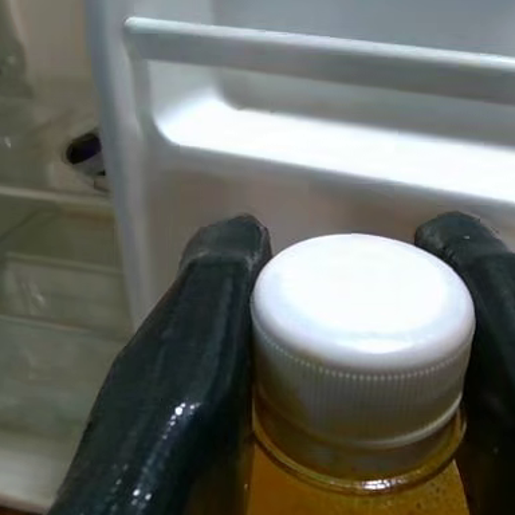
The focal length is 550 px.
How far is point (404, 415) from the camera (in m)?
0.062
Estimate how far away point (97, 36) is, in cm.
20.2
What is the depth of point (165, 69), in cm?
21.3
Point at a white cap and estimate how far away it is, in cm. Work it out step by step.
Pixel: (364, 319)
Opposite edges: (255, 341), (470, 341)
Size in the image = 470 − 255 = 215 px
Real size ≈ 2.6 cm
Depth = focal length × real size ÷ size in the image = 550 × 2.6 ÷ 215 = 6.7 cm
